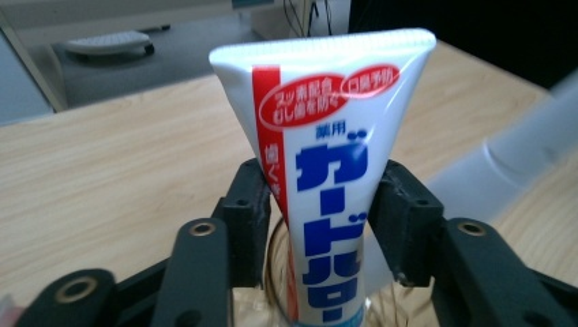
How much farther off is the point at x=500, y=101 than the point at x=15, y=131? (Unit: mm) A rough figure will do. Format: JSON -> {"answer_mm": 82}
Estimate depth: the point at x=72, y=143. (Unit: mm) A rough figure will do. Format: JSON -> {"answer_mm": 295}
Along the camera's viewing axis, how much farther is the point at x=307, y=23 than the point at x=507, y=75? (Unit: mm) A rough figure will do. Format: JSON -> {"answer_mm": 1089}
